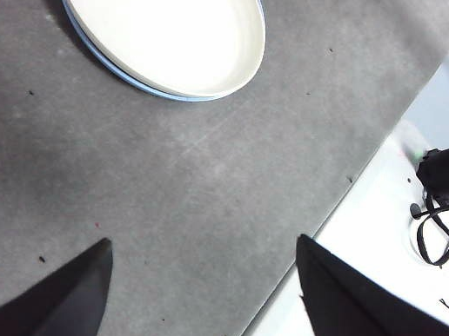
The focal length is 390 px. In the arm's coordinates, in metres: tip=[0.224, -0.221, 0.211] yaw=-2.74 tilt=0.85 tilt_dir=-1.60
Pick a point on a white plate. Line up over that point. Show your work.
White plate: pixel (170, 11)
Spot straight below the gripper: (94, 286)
Error right in the image ≈ 0.044 m
Error up in the image ≈ 0.251 m
Image right, in the arm's axes = (cos(yaw), sin(yaw)) = (cos(-2.74), sin(-2.74)) = (-0.920, -0.391)
Image up, in the arm's axes = (-sin(yaw), cos(yaw)) = (0.391, -0.920)
Move = error right · image right + error up · image up = 0.044 · (-0.920, -0.391) + 0.251 · (0.391, -0.920) = (0.058, -0.248) m
New position = tip + move = (0.224, -0.221) + (0.058, -0.248) = (0.282, -0.469) m
Length of the move = √(0.058² + (-0.248)²) = 0.255 m
Lined up before moving (within 0.02 m)? 0.255 ≥ 0.02, so no
